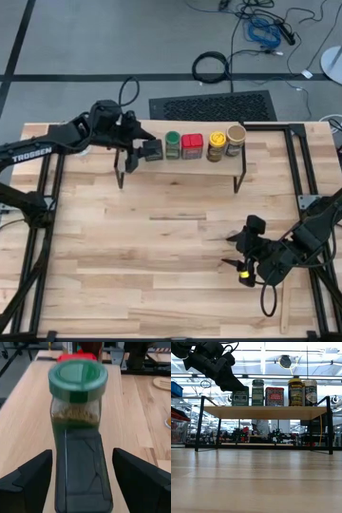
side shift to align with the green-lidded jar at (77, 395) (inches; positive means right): -0.2
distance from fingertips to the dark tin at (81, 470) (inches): 1.0
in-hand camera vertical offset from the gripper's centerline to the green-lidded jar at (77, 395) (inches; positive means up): 1.6
